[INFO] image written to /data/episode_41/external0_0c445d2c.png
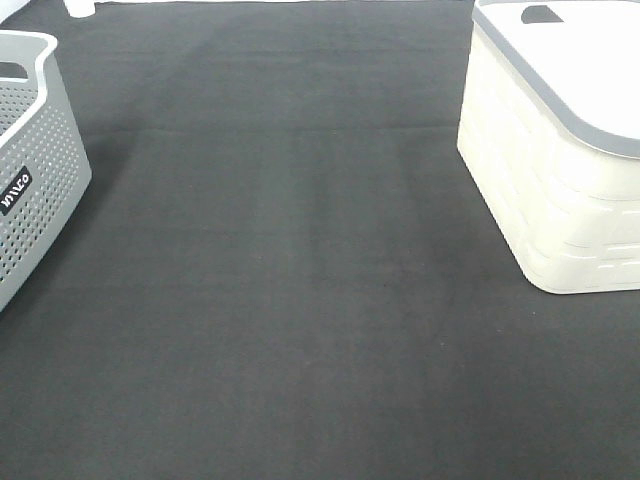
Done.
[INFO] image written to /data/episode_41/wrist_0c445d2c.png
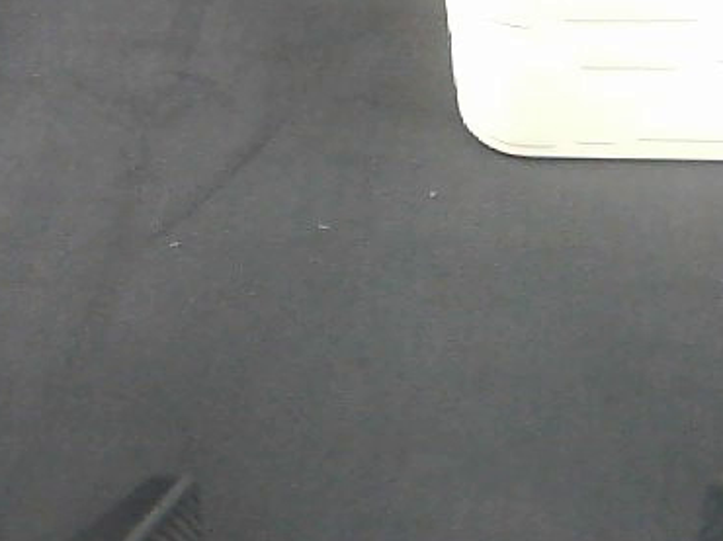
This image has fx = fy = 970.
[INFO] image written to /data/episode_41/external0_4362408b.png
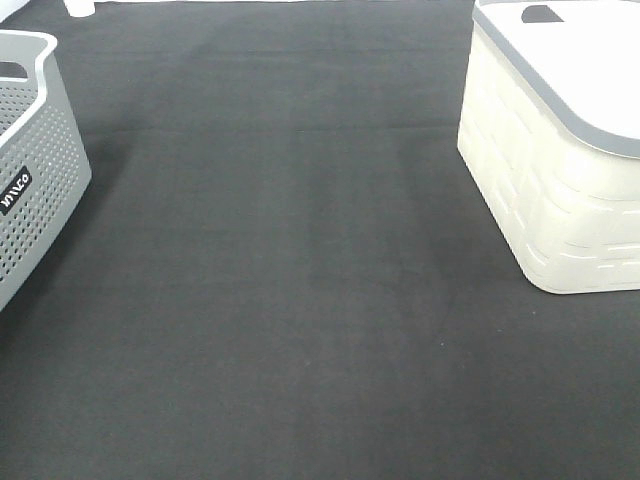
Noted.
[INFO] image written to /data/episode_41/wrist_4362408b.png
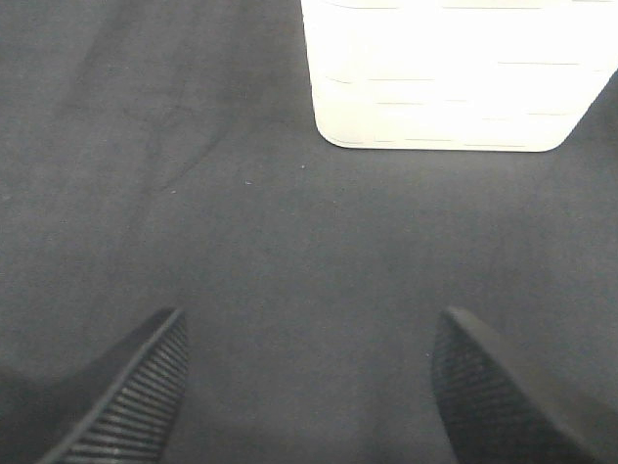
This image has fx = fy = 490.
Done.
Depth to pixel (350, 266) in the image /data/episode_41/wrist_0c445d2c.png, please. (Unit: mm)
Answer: The depth at pixel (350, 266) in the image /data/episode_41/wrist_0c445d2c.png is 400 mm.
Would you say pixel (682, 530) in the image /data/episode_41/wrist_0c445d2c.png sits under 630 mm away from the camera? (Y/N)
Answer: Y
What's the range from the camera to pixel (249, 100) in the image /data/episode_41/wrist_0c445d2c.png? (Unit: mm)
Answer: The camera sees pixel (249, 100) in the image /data/episode_41/wrist_0c445d2c.png at a depth of 458 mm.
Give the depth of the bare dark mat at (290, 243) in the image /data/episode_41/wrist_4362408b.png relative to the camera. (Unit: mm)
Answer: Along the camera's viewing axis, the bare dark mat at (290, 243) in the image /data/episode_41/wrist_4362408b.png is 377 mm out.
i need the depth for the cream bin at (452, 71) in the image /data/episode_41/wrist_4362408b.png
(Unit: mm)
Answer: Measured from the camera, the cream bin at (452, 71) in the image /data/episode_41/wrist_4362408b.png is 338 mm away.
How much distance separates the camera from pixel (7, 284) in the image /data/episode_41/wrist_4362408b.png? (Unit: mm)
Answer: The distance from the camera to pixel (7, 284) in the image /data/episode_41/wrist_4362408b.png is 366 mm.
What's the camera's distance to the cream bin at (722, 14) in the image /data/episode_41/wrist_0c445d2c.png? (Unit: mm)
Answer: The cream bin at (722, 14) in the image /data/episode_41/wrist_0c445d2c.png appears at a camera distance of 337 mm.
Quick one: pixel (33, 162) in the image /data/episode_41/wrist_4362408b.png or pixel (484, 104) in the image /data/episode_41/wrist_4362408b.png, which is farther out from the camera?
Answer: From the camera's viewpoint, the farther of pixel (484, 104) in the image /data/episode_41/wrist_4362408b.png and pixel (33, 162) in the image /data/episode_41/wrist_4362408b.png is pixel (33, 162) in the image /data/episode_41/wrist_4362408b.png.
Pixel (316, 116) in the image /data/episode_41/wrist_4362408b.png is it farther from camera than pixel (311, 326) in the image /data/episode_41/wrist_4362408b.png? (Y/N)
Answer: Y
